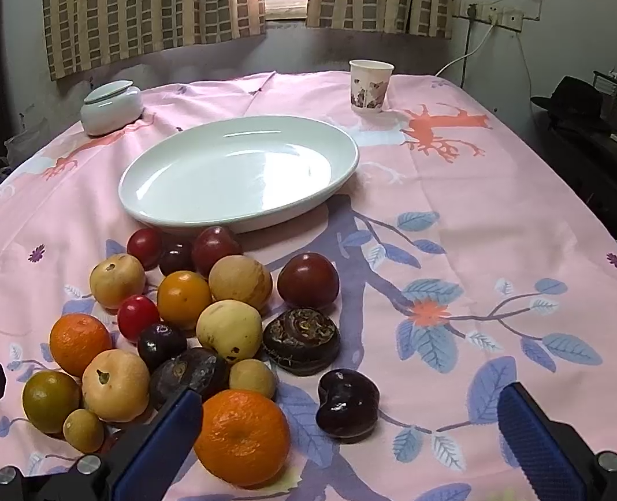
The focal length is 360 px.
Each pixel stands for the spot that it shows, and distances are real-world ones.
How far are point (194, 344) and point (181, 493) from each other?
98 mm

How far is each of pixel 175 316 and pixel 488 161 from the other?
37.8 centimetres

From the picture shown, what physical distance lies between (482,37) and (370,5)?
45.9 centimetres

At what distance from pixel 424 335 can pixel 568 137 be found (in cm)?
116.5

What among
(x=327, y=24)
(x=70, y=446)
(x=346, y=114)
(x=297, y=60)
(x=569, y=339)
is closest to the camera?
(x=70, y=446)

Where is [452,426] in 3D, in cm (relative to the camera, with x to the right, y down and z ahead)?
(7.4, 9.2, 15.8)

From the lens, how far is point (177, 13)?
35.89 inches

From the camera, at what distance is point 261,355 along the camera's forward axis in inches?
8.17

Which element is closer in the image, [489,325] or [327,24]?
[489,325]

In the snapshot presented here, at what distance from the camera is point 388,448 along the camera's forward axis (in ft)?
0.512

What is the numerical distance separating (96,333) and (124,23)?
53.92 inches

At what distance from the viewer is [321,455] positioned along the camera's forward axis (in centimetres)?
15.7

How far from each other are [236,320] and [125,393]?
3.01 inches

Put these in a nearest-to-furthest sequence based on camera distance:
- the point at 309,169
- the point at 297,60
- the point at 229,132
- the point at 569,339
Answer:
1. the point at 569,339
2. the point at 309,169
3. the point at 229,132
4. the point at 297,60

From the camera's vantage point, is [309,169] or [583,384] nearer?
[583,384]

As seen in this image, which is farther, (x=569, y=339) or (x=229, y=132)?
(x=229, y=132)

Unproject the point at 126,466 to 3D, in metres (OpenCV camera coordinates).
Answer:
(-0.043, 0.047, 0.062)

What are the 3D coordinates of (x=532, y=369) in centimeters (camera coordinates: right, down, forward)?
(13.3, 6.9, 17.4)

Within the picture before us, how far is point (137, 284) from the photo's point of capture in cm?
24.0

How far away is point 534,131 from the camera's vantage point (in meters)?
1.192

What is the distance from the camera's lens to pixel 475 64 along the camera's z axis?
1.080 metres

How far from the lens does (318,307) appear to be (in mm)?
222

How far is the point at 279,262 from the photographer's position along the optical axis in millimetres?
274
